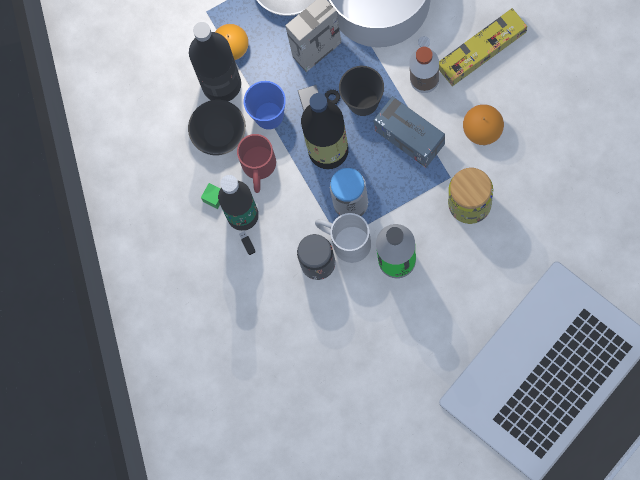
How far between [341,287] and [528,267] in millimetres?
345

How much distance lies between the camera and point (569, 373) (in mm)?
3284

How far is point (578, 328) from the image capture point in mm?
3302

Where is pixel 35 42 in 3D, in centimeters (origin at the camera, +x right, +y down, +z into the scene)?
(-51.4, -35.7, 329.7)

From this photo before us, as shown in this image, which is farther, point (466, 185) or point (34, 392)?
point (34, 392)

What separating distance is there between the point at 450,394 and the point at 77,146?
845 millimetres

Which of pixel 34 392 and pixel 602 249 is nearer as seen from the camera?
pixel 602 249

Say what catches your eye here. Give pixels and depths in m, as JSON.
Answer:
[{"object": "cube", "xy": [211, 195], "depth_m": 3.381}, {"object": "jar", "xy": [349, 192], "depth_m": 3.249}]

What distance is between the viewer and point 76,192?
3.33 meters

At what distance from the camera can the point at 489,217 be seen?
11.063ft

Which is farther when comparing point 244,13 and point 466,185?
point 244,13

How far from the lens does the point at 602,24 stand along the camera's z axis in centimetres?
344.3

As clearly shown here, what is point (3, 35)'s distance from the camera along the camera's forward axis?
445.5cm

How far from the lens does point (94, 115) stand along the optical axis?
11.367 ft

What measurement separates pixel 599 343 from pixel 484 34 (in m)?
0.62

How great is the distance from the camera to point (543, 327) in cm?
330.7

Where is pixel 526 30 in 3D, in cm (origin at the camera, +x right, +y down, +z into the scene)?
(38.9, -39.4, 343.6)

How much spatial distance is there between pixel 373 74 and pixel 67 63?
1.950 feet
